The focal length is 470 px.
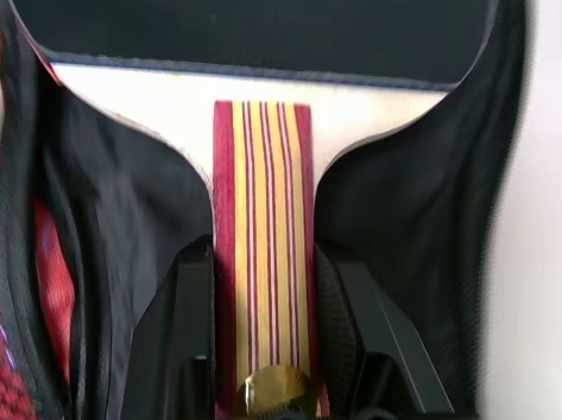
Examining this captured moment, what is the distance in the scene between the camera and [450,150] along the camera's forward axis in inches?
6.52

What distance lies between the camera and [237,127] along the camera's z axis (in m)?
0.121

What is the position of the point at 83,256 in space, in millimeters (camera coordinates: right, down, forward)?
(-61, 15, 141)

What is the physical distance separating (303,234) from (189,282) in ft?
0.106

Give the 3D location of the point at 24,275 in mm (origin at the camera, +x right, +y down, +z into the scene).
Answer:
(-78, 20, 137)

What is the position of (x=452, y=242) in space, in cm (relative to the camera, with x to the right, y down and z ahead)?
(5.8, 1.1, 16.2)

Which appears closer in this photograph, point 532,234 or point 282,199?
point 282,199

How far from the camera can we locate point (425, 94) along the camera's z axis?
141 mm

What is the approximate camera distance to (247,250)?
0.111 metres

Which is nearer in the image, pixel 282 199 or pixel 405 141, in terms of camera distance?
pixel 282 199

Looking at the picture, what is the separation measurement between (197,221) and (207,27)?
57mm

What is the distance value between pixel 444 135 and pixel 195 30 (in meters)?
0.091

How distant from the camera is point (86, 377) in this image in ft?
0.436

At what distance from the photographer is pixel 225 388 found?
10.2 centimetres

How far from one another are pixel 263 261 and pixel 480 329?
8.9 centimetres

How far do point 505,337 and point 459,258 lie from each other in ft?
0.097

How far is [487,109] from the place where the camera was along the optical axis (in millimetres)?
170

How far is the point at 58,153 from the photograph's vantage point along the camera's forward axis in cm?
14.9

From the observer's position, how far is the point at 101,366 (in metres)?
0.135

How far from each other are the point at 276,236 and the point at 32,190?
0.084 m
